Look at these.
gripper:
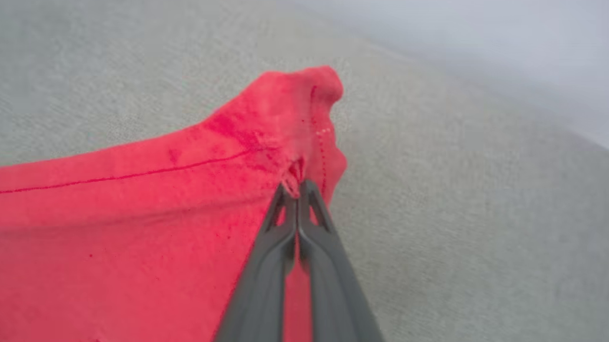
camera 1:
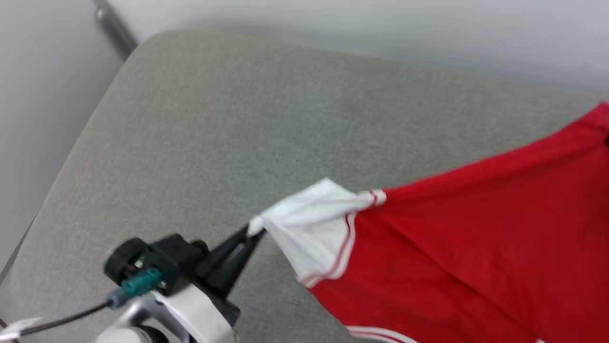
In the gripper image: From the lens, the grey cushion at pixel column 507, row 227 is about 25.8 centimetres away.
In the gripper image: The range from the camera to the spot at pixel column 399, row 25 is 44.0 centimetres.
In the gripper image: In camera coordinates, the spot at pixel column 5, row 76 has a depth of 25.2 centimetres.
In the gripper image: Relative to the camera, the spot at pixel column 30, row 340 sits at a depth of 20.5 centimetres.
